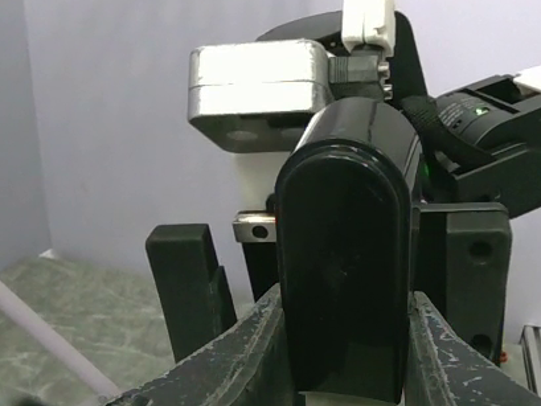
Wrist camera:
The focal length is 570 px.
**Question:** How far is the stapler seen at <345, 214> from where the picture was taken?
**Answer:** The stapler seen at <345, 214> is at a depth of 10.8 cm.

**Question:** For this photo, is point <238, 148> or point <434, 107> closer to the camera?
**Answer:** Of point <238, 148> and point <434, 107>, the shallower in depth is point <238, 148>.

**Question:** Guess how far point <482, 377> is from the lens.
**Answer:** Seen from the camera, point <482, 377> lies at a depth of 8.2 cm.

